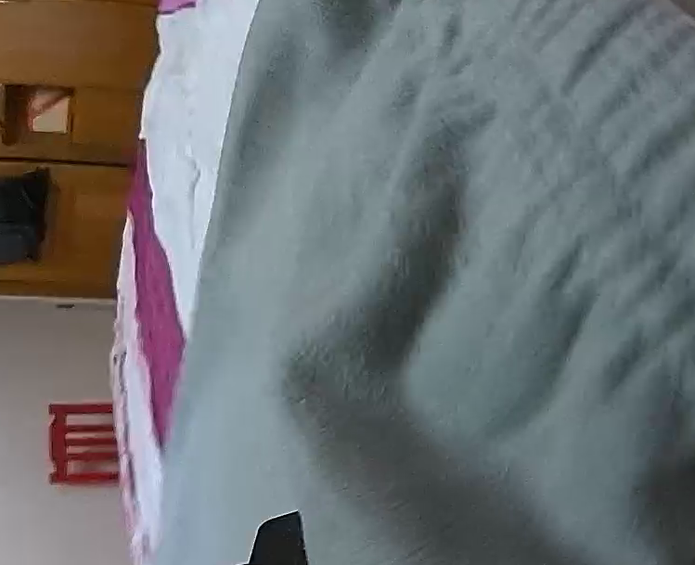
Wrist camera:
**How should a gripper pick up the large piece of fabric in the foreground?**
Pinch a raised fold and lift gently.

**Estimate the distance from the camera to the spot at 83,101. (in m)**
2.31 meters

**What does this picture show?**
A sideways view of a room, with a rumpled grey-green fabric filling the foreground, white and magenta bedding-like cloth beyond it, and wooden furniture and a red slatted object in the background.

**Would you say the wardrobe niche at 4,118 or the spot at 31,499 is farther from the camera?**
the wardrobe niche at 4,118

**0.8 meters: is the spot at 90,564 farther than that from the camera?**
yes

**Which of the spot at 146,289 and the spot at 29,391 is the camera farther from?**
the spot at 29,391

